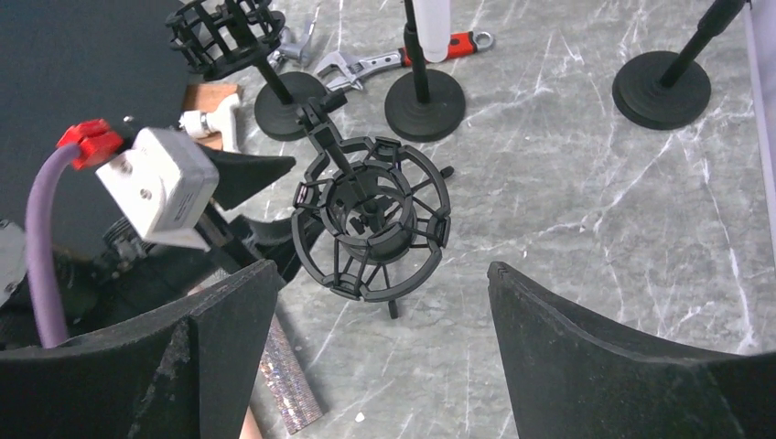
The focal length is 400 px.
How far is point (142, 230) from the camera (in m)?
0.201
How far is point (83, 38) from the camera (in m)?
0.486
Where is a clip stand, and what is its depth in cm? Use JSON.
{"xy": [661, 87], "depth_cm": 48.9}
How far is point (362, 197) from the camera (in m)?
0.239
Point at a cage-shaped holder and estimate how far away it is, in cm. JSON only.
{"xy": [346, 200], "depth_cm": 23.9}
